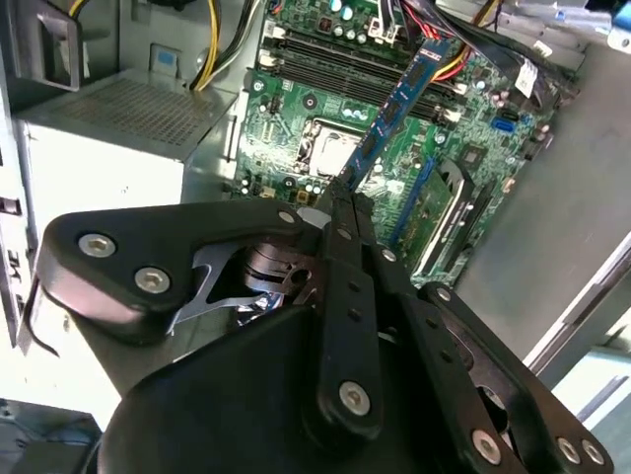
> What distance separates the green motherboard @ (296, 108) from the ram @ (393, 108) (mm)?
around 164 mm
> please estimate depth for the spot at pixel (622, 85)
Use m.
around 0.260 m
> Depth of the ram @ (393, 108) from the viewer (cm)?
around 17.1 cm
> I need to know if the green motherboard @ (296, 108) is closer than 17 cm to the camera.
no
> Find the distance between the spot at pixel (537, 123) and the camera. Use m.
around 0.316 m
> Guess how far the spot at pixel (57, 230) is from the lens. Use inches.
around 2.8 in
